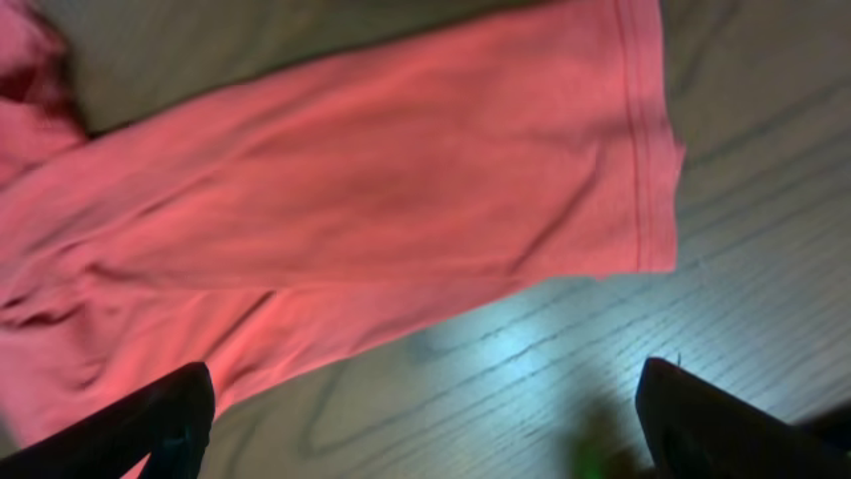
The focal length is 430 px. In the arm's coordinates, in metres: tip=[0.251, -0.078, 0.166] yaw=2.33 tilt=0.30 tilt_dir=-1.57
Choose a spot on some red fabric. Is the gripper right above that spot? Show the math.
Red fabric: at (439, 168)
Spot straight below the gripper: (488, 232)
Error right in the picture ≈ -0.031 m
Error up in the picture ≈ 0.039 m
Picture right, in the arm's axes = (cos(yaw), sin(yaw)) = (cos(2.33), sin(2.33)) = (-0.688, 0.725)
Picture up, in the arm's axes = (-sin(yaw), cos(yaw)) = (-0.725, -0.688)
Move = error right * picture right + error up * picture up = -0.031 * (-0.688, 0.725) + 0.039 * (-0.725, -0.688) = (-0.007, -0.049) m
Goal = tip + move = (0.251, -0.078) + (-0.007, -0.049) = (0.244, -0.127) m
Length of the move = sqrt((-0.007)^2 + (-0.049)^2) = 0.049 m
Lined up (within 0.02 m)? 0.049 >= 0.02, so no
